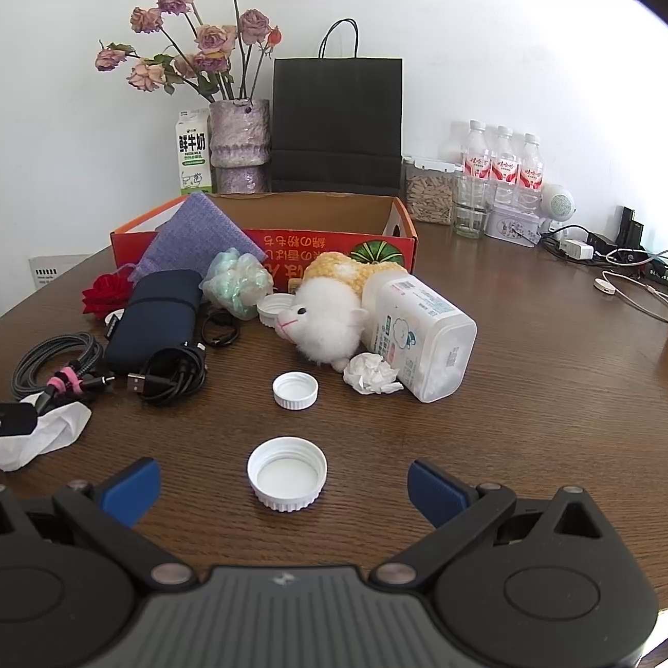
<question>Wiping the photo from its left edge toward its right edge, which gets reached sooner, the large white cap seen at 288,473 or the wipes pack?</question>
<answer>the large white cap</answer>
<question>If a gripper carried one of them right in front of its camera, which would leave less of the scene visible, the wipes pack or the tissue ball?</question>
<answer>the wipes pack</answer>
<question>Suppose a drawer is sized exactly for the tissue ball. Could the wipes pack go in it?</question>
<answer>no</answer>
<question>Scanning upward from the bottom edge of the image, which of the plush sheep or the large white cap seen at 288,473 do you hit last?</question>
<answer>the plush sheep</answer>
<question>Seen from the camera, which direction should I sweep my arm to get from the large white cap seen at 288,473 over to the wipes pack: left or right?</question>
<answer>right</answer>
